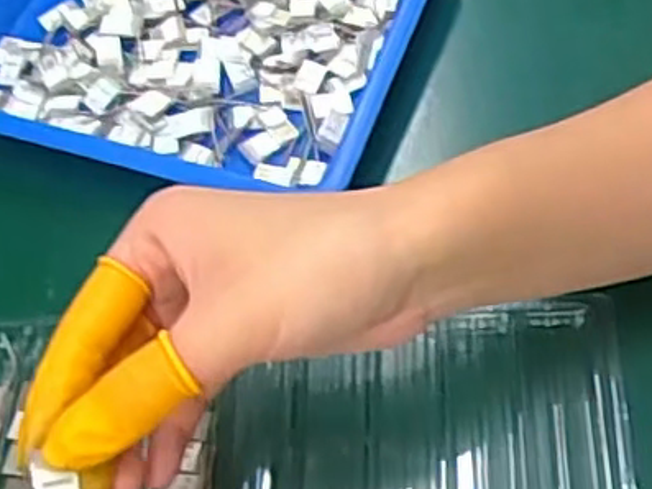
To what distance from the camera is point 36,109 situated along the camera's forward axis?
0.451 meters

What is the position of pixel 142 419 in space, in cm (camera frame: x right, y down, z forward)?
(-4.9, 4.6, 26.1)

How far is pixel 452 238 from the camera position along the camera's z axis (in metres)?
0.280

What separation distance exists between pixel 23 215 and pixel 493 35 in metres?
0.228

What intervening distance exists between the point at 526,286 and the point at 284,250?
0.086 metres

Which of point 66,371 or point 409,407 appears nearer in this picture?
point 66,371

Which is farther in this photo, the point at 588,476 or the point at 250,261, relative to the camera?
the point at 588,476

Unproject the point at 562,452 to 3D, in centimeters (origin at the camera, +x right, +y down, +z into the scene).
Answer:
(8.6, 7.5, 34.9)

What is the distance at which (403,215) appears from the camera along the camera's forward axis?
0.919 ft

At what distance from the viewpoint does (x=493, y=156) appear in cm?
30.3

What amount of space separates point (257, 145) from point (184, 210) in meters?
0.139

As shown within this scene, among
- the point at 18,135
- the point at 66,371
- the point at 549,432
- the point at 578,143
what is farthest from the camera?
the point at 18,135

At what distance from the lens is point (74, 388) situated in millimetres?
273

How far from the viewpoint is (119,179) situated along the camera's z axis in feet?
1.346

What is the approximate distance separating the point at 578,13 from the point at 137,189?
0.727 feet

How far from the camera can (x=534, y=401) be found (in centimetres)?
36.4

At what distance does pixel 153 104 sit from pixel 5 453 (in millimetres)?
161

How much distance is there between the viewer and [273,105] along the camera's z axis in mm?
433

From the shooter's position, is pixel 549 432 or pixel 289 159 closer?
pixel 549 432

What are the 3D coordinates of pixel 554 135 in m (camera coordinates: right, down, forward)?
(0.076, -0.036, 0.317)

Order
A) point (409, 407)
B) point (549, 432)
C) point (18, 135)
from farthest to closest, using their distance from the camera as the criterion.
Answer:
1. point (18, 135)
2. point (409, 407)
3. point (549, 432)

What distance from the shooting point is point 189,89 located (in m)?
0.442

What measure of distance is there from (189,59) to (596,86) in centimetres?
18.8
